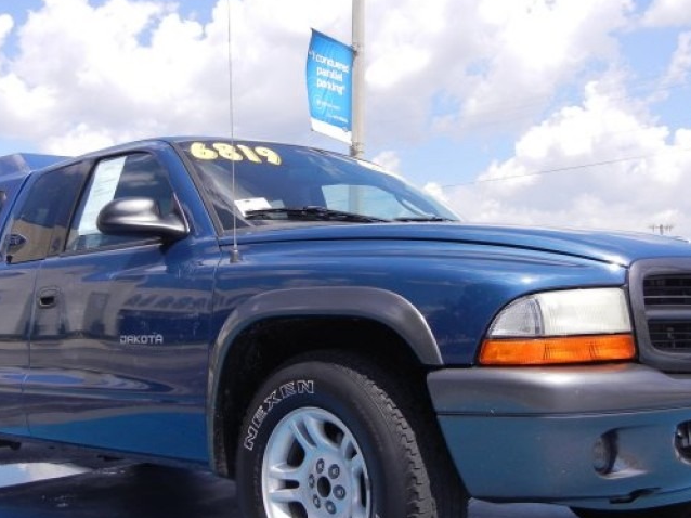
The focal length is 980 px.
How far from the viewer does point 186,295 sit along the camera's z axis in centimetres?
377

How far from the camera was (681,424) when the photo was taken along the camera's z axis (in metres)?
3.01

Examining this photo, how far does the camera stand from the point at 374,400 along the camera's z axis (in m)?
3.09

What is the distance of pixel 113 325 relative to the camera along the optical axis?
4.03 meters

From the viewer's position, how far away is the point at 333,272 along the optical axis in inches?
130

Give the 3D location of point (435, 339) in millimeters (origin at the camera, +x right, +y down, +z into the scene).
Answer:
(274, 245, 3000)

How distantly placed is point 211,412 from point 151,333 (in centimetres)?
47

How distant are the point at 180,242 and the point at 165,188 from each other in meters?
0.42

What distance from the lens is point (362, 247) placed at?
3362 millimetres

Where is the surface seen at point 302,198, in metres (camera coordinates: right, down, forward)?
(-0.19, -0.26, 4.31)

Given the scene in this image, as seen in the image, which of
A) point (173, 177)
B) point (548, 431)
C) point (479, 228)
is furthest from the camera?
point (173, 177)

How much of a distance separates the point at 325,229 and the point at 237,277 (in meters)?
0.37

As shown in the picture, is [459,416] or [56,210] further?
[56,210]

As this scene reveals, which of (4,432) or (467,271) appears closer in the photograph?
(467,271)

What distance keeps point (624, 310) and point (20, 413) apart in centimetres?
287

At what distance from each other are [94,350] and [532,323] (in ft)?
6.60

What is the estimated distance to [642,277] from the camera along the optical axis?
3.04 meters

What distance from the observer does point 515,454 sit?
9.43 ft

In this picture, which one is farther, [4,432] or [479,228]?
[4,432]

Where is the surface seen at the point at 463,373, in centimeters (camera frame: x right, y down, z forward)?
(35, 34, 293)

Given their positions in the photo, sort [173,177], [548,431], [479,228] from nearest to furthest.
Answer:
[548,431]
[479,228]
[173,177]

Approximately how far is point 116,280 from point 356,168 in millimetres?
1419

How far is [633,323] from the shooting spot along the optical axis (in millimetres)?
2989
